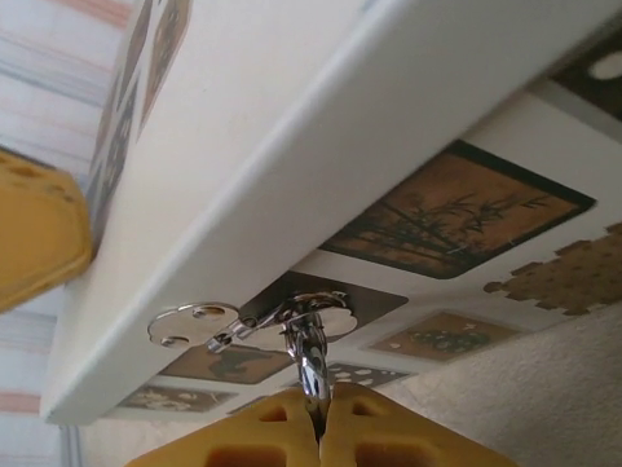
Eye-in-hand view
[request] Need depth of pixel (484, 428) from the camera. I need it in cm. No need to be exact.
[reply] 12
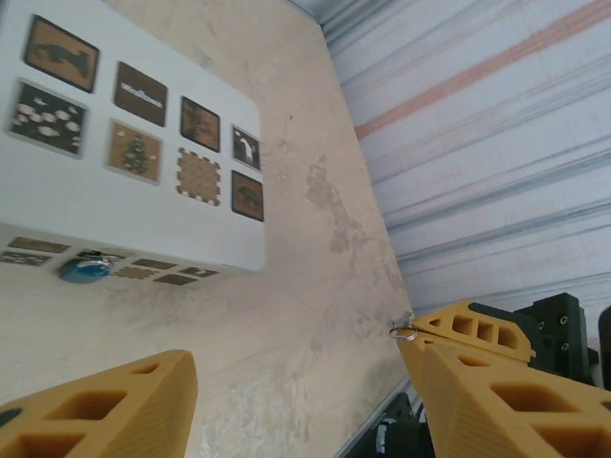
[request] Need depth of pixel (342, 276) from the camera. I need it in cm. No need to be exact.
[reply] 56
